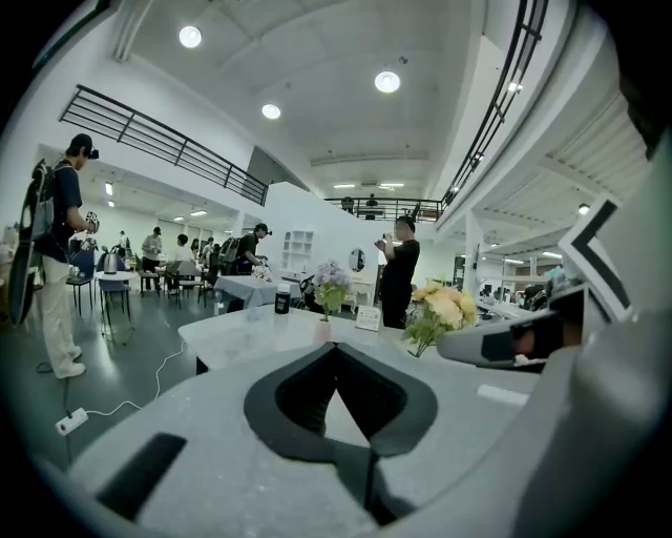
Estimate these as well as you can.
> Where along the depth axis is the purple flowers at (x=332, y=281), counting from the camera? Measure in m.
About 0.48 meters
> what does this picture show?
a wide view from a gripper over a table with flowers, in a bright hall where several people are standing or working.
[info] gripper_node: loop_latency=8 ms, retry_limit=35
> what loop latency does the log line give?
the loop latency is 8 ms.
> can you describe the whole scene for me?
it's a fisheye view of a big white hall with a high ceiling, round lights and an upper level with dark railings. a dark gripper sits in front of pale tables with flowers and a few small items on them. several people are standing around, some wearing gear on their heads and backs, with more tables and chairs further back.
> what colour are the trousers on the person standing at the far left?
they're a pale, off-white colour.
